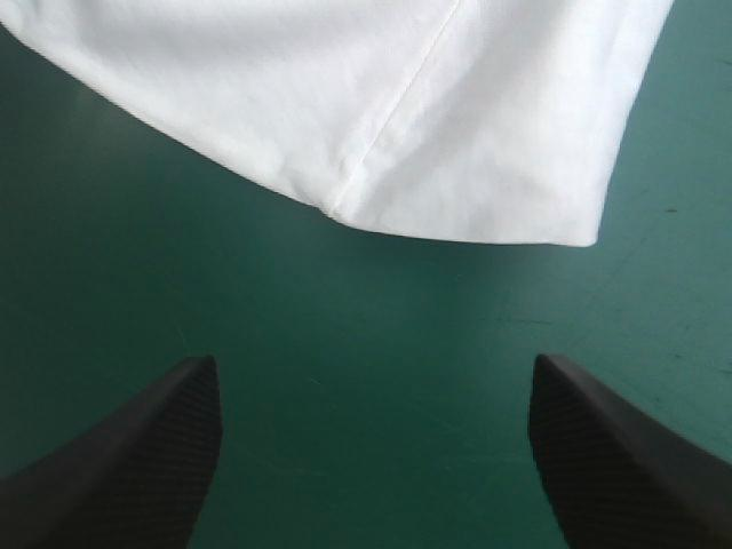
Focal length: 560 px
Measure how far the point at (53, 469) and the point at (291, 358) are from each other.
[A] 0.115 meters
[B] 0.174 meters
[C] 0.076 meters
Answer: [B] 0.174 meters
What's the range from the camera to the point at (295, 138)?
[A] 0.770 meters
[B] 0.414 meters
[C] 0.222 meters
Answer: [C] 0.222 meters
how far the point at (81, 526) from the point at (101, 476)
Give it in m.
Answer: 0.008 meters.
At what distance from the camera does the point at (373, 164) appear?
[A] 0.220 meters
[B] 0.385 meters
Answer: [A] 0.220 meters
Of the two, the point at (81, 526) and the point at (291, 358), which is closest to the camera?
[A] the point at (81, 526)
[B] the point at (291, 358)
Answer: [A] the point at (81, 526)
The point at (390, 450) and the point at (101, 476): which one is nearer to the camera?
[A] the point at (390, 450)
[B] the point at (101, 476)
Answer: [B] the point at (101, 476)
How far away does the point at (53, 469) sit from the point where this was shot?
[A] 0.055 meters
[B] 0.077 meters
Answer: [B] 0.077 meters
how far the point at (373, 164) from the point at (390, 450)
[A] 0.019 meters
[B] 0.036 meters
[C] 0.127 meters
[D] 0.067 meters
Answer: [C] 0.127 meters
